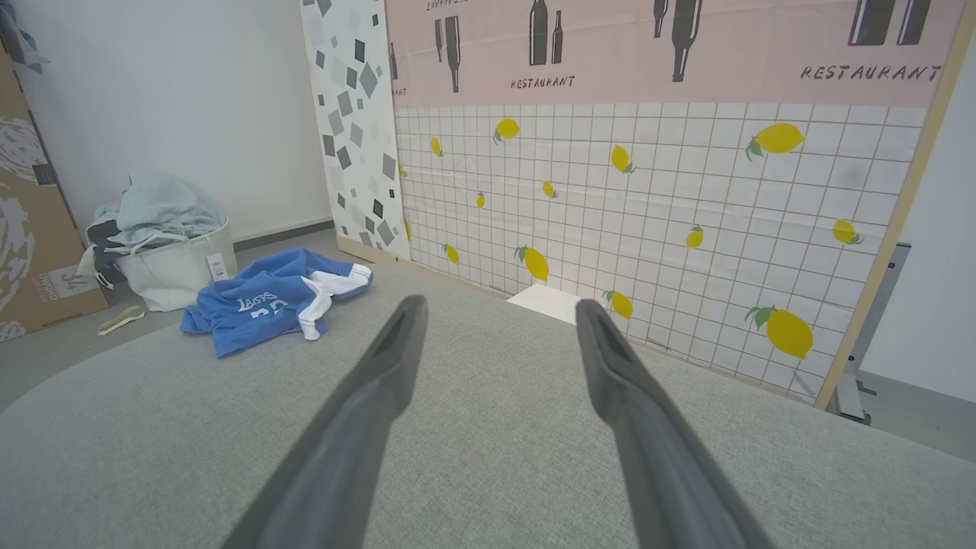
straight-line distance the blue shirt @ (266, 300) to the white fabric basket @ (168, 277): 44.5 inches
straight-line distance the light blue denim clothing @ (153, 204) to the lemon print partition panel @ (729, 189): 63.4 inches
